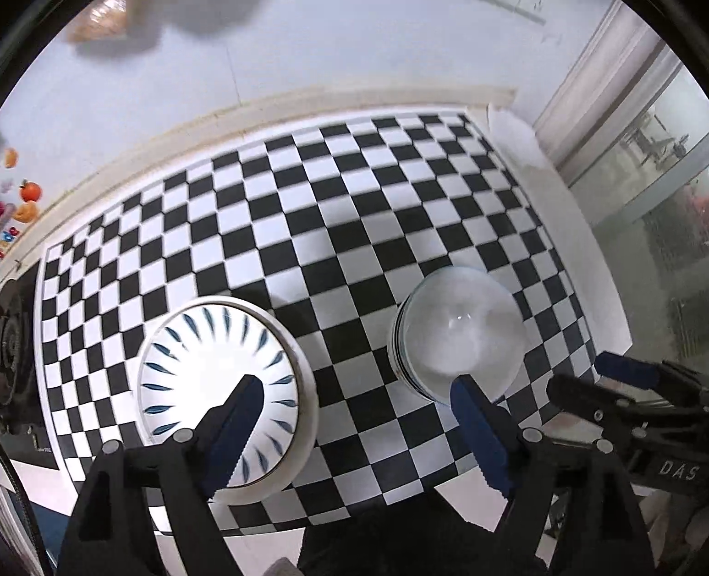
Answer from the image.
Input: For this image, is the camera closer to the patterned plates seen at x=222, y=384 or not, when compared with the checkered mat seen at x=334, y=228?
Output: yep
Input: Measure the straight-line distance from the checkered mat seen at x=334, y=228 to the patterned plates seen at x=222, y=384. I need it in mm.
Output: roughly 217 millimetres
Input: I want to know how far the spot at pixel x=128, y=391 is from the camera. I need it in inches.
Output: Around 9.6 inches.
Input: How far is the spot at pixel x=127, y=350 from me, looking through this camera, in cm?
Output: It's about 26.0 centimetres away.
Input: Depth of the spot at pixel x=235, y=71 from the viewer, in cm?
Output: Approximately 27.9 centimetres.
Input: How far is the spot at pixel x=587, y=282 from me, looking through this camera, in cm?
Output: Looks like 34.2 centimetres.
